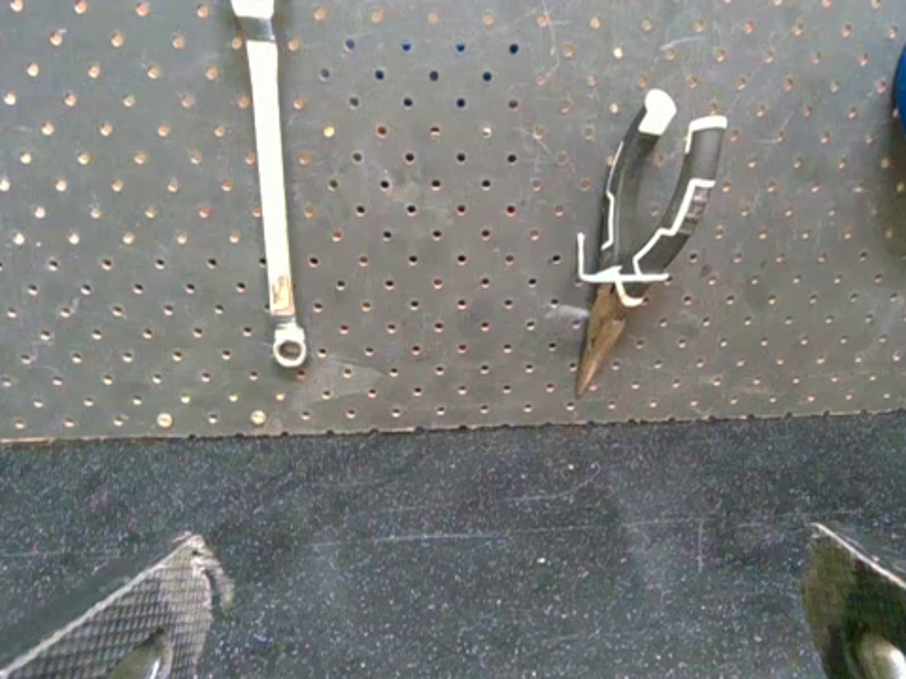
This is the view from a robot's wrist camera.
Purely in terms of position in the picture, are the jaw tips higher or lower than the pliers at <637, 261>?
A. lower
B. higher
A
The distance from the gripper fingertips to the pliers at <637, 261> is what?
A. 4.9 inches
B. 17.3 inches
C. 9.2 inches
C
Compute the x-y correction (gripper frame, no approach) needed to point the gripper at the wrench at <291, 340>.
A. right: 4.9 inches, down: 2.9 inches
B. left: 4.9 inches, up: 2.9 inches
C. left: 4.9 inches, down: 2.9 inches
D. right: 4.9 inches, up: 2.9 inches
C
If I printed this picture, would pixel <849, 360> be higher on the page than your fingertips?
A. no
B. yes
B
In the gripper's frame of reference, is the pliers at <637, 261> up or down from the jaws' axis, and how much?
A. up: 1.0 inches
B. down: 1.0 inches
B
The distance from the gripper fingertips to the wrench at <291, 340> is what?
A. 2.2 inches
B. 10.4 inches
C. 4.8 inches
B
